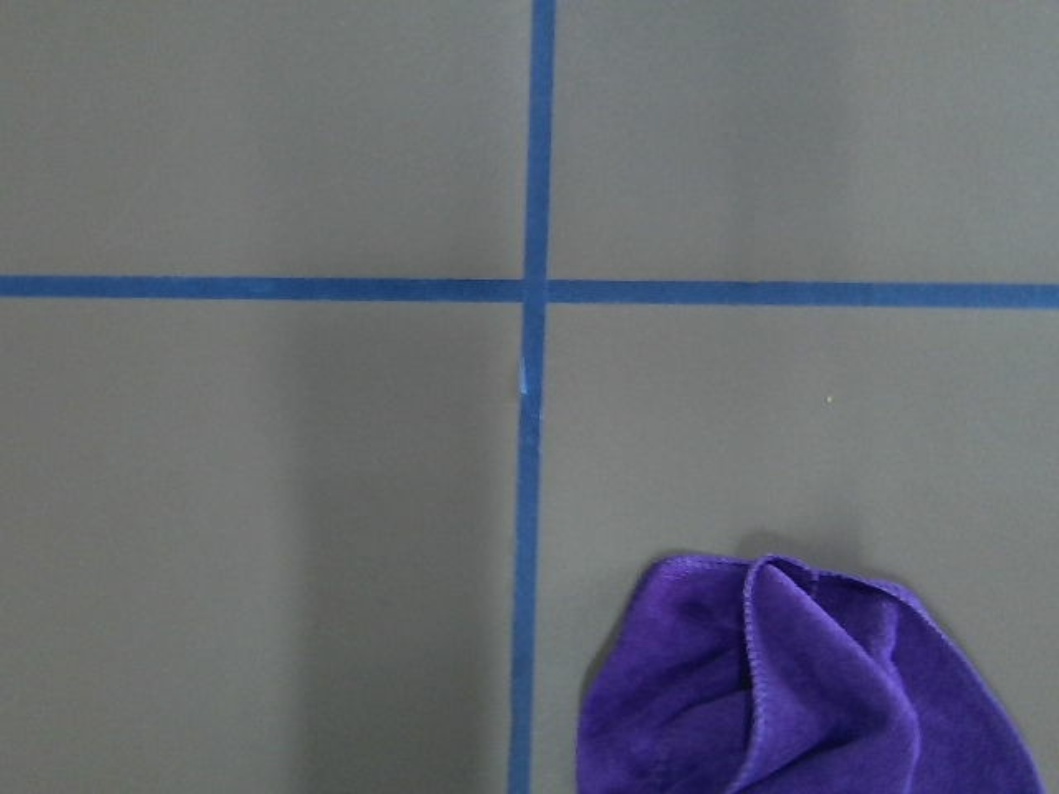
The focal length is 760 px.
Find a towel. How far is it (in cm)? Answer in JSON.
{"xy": [770, 674], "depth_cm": 29.9}
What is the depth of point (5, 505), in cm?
35.7
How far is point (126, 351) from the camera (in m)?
0.35
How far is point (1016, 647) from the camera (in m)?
0.32
